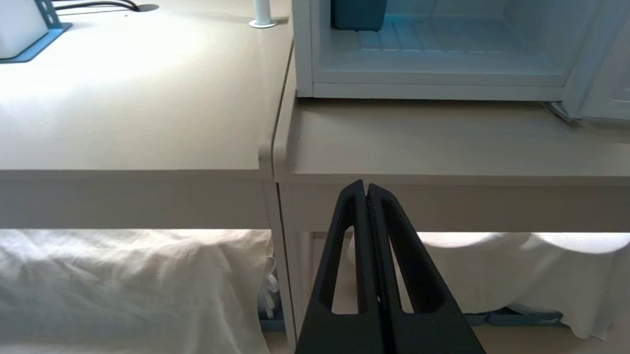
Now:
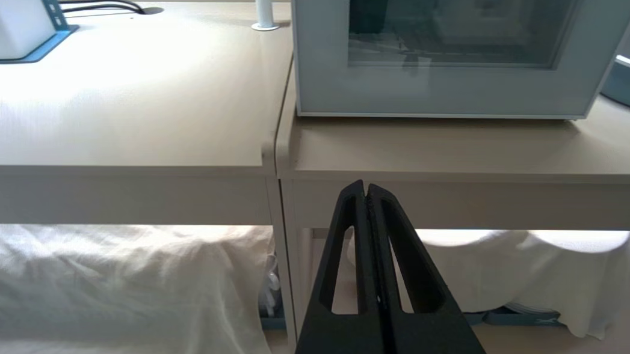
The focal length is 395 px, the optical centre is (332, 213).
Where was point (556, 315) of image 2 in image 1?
[559, 315]
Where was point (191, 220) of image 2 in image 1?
[187, 225]
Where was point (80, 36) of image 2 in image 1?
[74, 35]
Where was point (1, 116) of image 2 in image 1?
out of view
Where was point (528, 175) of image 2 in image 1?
[533, 177]
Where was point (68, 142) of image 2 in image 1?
[60, 145]
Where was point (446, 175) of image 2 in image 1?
[449, 178]
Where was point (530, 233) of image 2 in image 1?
[533, 234]
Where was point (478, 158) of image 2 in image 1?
[481, 160]
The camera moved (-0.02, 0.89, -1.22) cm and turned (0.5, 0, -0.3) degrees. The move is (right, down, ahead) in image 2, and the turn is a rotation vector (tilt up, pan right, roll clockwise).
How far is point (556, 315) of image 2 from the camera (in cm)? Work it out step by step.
Same point in image 1: (559, 315)
Lens distortion: small
Without the rotation = (559, 315) rotated by (-0.5, 0, 0.3) degrees = (559, 320)
Shift in y = 320 - 315 = 5 px, too small to triangulate
Depth by eye: about 82.6 cm
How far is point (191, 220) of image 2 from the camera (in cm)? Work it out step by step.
Same point in image 1: (187, 225)
Lens distortion: small
Without the rotation = (187, 225) rotated by (-0.5, 0, 0.3) degrees = (187, 228)
Shift in y = 228 - 220 = 8 px, too small to triangulate
Depth by eye: about 50.7 cm
